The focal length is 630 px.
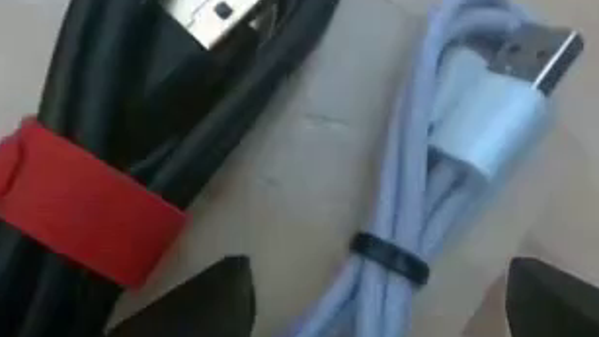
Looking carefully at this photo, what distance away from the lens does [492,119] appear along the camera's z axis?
0.10 meters

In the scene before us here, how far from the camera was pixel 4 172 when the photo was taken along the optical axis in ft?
0.29

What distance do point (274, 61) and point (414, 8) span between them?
3.6 centimetres

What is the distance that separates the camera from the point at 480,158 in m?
0.10

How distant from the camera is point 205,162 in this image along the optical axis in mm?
98

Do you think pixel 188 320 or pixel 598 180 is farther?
pixel 598 180

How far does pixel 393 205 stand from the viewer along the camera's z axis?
10.1 cm

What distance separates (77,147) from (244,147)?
1.24 inches

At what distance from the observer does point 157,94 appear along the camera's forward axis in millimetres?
103

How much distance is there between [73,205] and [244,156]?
0.115ft

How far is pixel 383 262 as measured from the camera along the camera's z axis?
3.88 inches

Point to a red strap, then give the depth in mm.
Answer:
[84, 197], 88 mm

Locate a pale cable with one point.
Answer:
(426, 238)

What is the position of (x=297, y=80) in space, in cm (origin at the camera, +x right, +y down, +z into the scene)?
(0.0, -1.6, 11.8)

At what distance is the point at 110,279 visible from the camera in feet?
0.30

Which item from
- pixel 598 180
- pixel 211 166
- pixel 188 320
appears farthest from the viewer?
pixel 598 180

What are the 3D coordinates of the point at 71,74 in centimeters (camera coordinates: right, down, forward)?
(-3.5, -1.4, 9.7)

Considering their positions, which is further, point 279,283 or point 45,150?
point 279,283
